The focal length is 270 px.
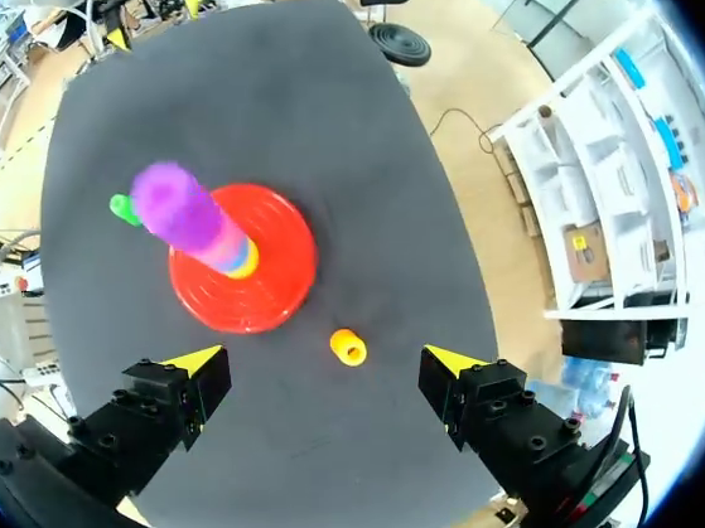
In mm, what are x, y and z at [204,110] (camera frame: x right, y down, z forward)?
(-208, -221, 292)

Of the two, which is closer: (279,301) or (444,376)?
(444,376)

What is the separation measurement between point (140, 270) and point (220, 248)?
0.662 feet

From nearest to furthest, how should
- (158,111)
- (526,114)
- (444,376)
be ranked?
(444,376) → (158,111) → (526,114)

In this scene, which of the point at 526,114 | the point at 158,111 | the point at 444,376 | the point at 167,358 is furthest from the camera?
the point at 526,114

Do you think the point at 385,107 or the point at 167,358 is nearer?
the point at 167,358

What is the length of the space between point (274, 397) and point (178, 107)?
42.6 centimetres

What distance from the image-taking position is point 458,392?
7.7 centimetres

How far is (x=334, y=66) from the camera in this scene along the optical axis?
337mm

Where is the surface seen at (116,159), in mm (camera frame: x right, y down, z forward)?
(-349, -156, 257)

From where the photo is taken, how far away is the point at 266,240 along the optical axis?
0.889 feet

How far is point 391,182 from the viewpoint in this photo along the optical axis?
13.00 inches

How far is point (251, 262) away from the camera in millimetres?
241

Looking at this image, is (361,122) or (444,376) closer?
(444,376)

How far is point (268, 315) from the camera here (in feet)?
0.86

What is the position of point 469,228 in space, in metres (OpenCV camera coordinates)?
(0.586, -0.172, 1.234)

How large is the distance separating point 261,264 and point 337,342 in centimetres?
11.5

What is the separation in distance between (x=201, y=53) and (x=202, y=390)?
511mm

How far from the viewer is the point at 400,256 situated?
0.32 m

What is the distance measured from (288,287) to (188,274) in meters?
0.11

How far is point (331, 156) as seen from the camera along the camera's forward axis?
0.32m

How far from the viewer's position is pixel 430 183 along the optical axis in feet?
1.12

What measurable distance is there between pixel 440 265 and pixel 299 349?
0.20m
